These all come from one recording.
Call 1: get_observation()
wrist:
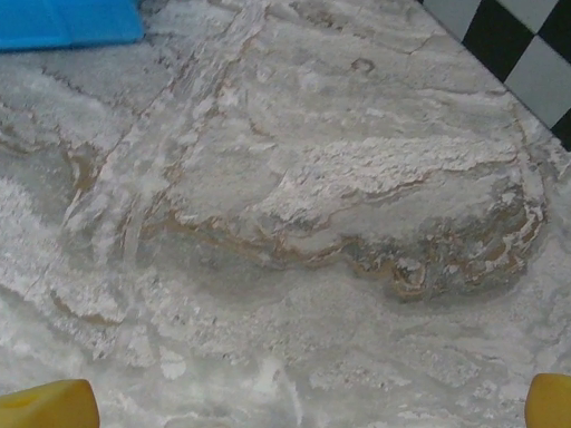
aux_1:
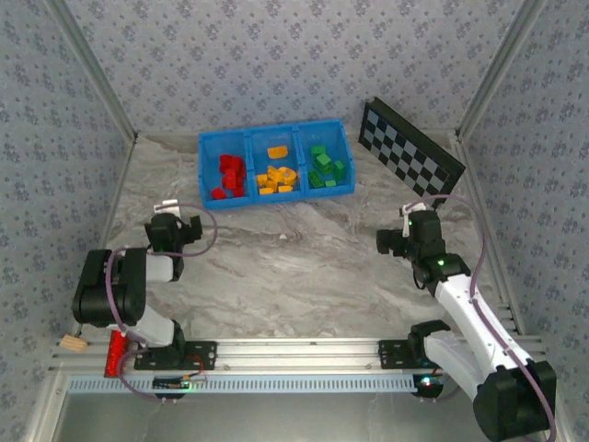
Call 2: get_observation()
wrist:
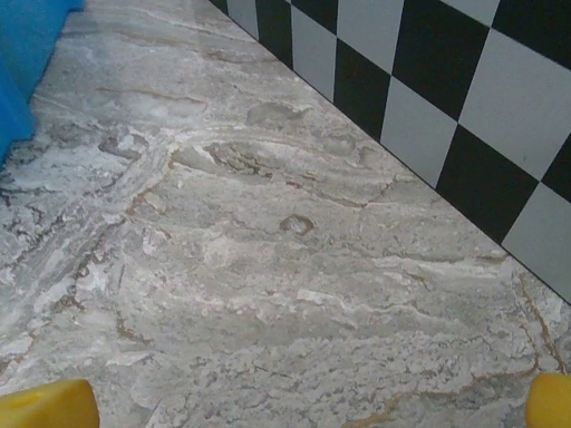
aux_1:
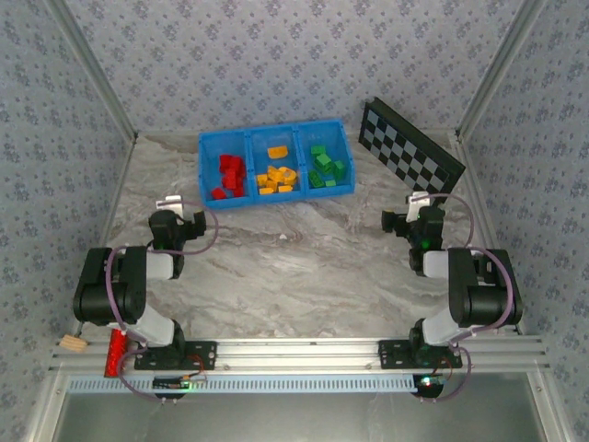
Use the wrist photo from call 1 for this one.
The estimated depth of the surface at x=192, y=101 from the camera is 27 cm.
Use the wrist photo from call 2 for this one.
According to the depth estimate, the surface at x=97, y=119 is 25 cm from the camera.
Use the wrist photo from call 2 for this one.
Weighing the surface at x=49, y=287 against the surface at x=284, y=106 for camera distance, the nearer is the surface at x=49, y=287.
